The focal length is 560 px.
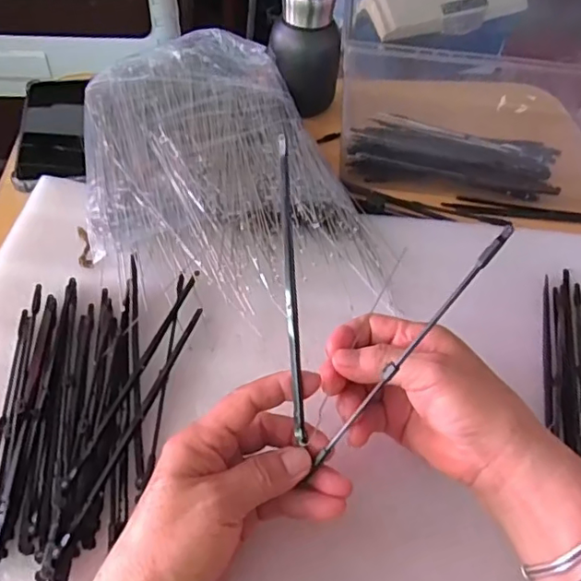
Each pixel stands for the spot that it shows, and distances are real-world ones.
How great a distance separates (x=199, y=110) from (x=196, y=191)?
0.103 metres

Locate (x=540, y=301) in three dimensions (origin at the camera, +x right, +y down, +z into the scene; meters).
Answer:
(0.199, 0.008, 0.448)

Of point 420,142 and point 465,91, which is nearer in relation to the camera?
point 420,142

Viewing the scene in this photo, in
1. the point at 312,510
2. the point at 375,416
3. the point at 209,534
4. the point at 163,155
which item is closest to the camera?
the point at 209,534

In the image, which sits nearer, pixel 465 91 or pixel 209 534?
pixel 209 534

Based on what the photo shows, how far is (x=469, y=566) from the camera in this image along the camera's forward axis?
32.2 centimetres

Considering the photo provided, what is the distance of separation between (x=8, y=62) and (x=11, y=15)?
3.87 inches

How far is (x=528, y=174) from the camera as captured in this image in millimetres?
521

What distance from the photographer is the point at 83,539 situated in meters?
0.315

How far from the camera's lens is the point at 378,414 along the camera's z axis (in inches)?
13.58

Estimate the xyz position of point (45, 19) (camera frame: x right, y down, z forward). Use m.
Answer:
(-0.487, -0.538, 1.118)

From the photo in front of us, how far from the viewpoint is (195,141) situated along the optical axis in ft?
1.597

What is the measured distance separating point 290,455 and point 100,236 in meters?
0.244

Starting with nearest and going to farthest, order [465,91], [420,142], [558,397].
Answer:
[558,397]
[420,142]
[465,91]

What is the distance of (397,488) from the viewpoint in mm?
341

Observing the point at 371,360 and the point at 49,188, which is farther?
the point at 49,188

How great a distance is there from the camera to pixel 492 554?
1.062 feet

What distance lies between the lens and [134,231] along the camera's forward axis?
0.439m

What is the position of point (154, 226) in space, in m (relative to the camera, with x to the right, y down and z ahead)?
(-0.107, -0.050, 0.442)

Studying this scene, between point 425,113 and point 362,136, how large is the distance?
0.304 ft

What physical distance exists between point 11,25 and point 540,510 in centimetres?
126.2

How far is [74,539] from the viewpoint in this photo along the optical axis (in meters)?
0.308

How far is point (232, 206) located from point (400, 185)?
182 mm
